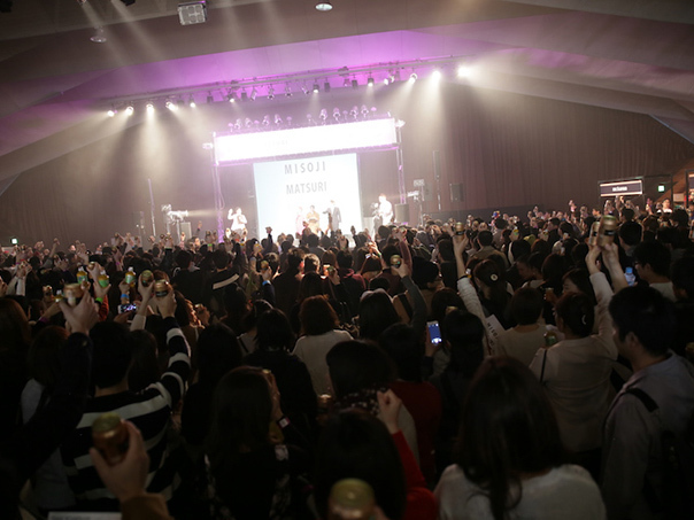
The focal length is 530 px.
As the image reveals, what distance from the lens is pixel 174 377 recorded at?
2198 mm

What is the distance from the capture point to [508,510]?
4.33ft

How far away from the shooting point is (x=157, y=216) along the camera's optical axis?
68.6 ft

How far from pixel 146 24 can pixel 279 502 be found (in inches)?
409

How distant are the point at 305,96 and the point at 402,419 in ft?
61.5

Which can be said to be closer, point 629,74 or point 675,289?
point 675,289

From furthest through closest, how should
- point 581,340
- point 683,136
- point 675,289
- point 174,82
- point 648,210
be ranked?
point 683,136, point 174,82, point 648,210, point 675,289, point 581,340

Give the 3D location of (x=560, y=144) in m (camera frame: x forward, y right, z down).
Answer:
(19.03, 7.67, -4.18)

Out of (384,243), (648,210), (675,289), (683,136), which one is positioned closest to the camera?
(675,289)

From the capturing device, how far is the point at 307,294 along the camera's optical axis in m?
4.33

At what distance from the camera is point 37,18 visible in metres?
8.76

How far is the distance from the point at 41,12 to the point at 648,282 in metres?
9.72

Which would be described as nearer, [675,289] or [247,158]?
[675,289]

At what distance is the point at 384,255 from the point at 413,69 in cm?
1207

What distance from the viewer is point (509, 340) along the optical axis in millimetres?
2961

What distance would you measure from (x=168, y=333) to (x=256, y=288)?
11.1 feet

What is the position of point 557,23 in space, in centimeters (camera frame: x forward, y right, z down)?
(997, 397, -446)

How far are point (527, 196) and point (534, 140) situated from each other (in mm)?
2049

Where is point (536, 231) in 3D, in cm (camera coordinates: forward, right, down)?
(840, 300, -46)

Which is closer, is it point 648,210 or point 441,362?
point 441,362

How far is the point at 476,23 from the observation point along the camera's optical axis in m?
10.5

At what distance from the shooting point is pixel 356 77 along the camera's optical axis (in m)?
16.6

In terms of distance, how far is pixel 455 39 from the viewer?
12.3m
